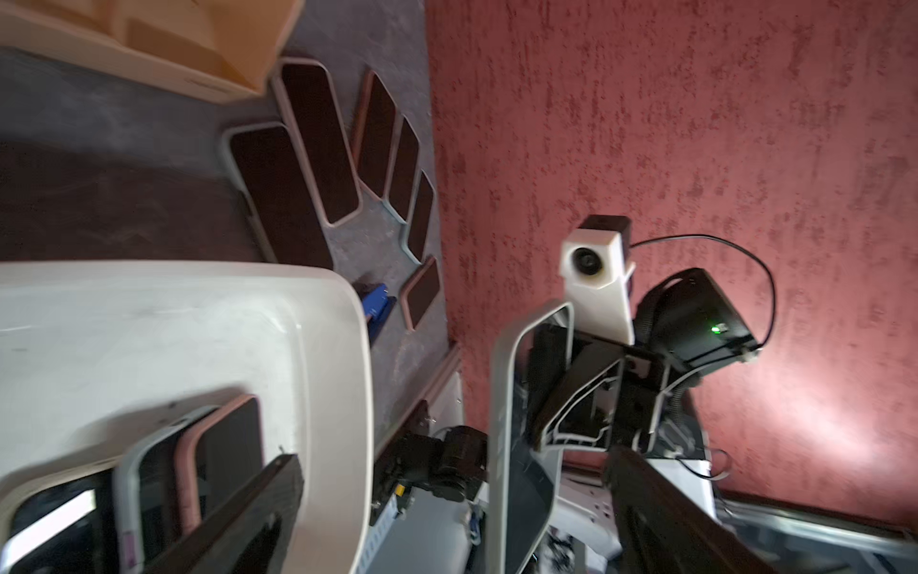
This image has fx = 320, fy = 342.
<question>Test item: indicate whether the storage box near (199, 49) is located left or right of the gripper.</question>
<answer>Left.</answer>
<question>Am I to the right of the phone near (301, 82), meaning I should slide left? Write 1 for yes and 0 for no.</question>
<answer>1</answer>
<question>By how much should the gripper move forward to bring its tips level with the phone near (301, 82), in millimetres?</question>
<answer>302 millimetres.</answer>
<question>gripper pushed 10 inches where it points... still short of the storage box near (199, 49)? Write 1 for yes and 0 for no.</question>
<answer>0</answer>
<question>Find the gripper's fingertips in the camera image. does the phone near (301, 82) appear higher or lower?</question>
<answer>Higher.</answer>
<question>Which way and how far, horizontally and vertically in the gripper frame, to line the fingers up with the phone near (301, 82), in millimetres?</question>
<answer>Left: 151 millimetres, up: 111 millimetres.</answer>
